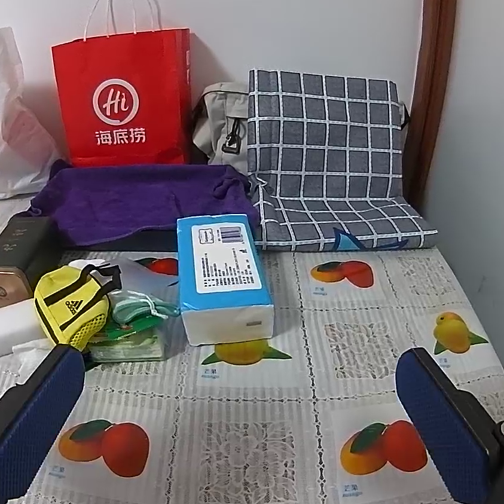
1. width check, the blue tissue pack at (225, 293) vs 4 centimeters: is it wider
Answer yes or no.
yes
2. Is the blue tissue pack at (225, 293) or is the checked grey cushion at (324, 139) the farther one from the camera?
the checked grey cushion
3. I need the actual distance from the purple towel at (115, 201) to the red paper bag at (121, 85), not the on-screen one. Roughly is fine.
about 20 centimeters
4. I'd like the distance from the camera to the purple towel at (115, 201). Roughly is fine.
about 59 centimeters
